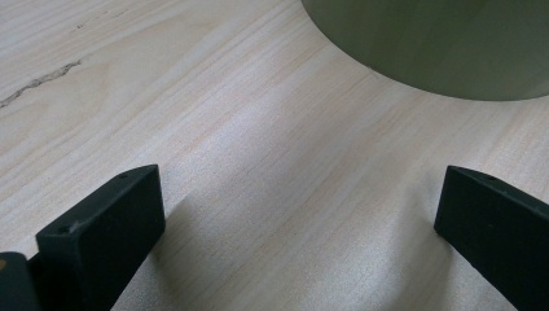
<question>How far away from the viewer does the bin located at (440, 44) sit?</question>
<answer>10.3 centimeters</answer>
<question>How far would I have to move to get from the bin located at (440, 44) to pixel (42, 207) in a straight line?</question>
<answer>15.7 centimeters</answer>
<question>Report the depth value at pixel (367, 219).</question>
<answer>9.8 centimeters</answer>
